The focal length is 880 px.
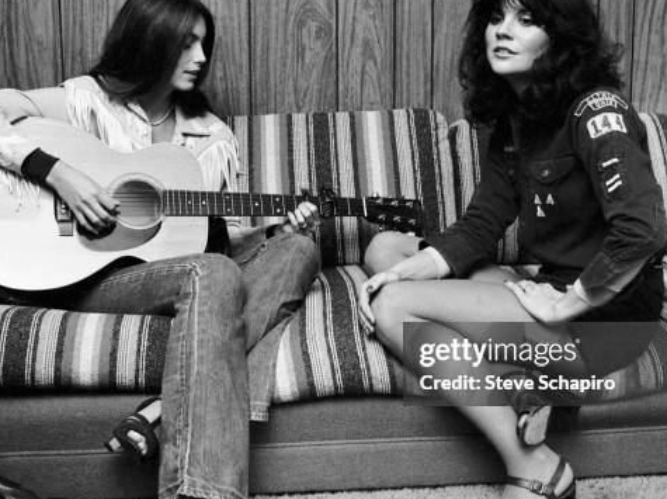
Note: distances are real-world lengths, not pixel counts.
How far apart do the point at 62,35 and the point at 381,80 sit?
0.91 metres

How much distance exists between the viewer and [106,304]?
1.79 m

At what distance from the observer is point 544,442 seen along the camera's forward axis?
1762 mm

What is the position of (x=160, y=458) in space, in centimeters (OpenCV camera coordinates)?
(-30, 37, 154)

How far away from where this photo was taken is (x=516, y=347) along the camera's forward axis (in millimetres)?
1644

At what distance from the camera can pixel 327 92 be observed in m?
2.58

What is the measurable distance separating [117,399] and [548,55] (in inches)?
42.3

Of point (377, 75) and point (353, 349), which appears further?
point (377, 75)

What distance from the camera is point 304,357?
1719 mm

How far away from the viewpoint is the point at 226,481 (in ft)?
4.99

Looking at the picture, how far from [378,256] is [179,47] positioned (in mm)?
672

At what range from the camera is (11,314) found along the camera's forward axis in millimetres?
1712

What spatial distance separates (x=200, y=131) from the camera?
2.16m

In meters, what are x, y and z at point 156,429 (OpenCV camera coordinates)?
(-0.32, 0.33, 1.61)

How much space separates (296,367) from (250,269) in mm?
288

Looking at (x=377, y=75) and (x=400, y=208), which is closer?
(x=400, y=208)

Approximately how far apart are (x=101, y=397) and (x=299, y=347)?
40cm

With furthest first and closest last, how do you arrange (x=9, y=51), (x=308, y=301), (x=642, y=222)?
(x=9, y=51) → (x=308, y=301) → (x=642, y=222)

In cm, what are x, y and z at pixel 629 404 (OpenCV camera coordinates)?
(61, 32, 180)

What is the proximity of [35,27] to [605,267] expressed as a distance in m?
1.73

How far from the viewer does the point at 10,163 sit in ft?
5.99

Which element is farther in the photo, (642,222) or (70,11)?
(70,11)

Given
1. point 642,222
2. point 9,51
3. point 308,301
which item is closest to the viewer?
point 642,222
